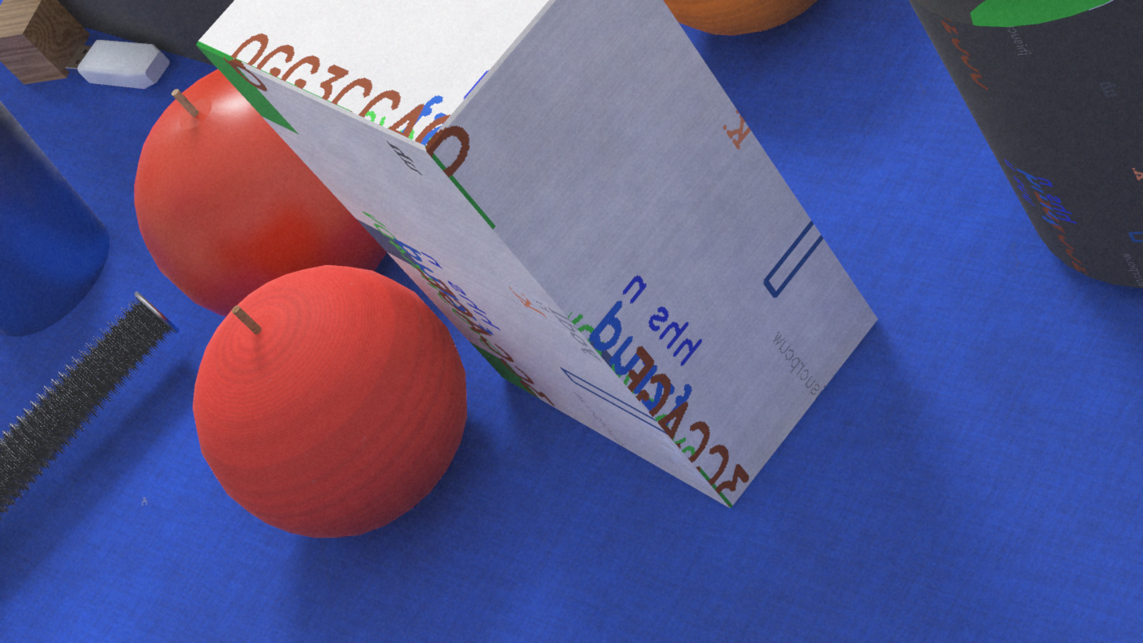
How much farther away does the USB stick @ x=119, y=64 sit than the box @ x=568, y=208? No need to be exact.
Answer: About 13 inches
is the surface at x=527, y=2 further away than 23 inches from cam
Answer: Nope
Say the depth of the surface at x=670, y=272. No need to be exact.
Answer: About 19 inches
